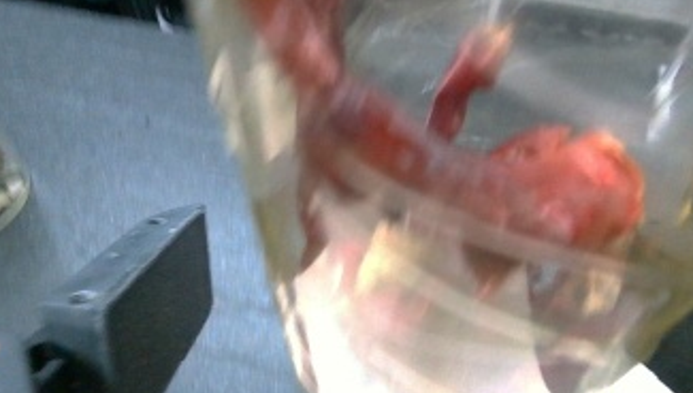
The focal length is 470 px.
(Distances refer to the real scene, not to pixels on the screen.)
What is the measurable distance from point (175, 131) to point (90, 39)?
11.8 cm

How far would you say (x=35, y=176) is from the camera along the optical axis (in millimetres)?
201

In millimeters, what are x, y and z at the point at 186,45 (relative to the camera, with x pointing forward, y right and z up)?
(278, -95, 89)

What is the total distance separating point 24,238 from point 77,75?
0.12 meters

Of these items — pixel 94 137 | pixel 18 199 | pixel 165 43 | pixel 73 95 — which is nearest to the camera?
pixel 18 199

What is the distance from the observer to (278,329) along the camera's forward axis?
0.14 meters

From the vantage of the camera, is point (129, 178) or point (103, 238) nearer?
point (103, 238)

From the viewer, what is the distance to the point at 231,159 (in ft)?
0.68

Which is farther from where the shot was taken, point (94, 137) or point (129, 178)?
point (94, 137)

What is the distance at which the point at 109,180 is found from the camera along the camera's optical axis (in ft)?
0.65

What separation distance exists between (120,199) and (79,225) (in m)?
0.02

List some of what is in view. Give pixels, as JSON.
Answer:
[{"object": "jar", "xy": [465, 208]}]

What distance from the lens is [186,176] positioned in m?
0.20

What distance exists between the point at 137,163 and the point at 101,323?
158 millimetres

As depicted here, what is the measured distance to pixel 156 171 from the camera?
0.656 ft

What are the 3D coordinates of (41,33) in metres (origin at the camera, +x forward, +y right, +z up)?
(0.292, -0.189, 0.101)

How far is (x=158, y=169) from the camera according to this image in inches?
7.93

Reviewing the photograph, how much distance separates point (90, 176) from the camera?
0.20m
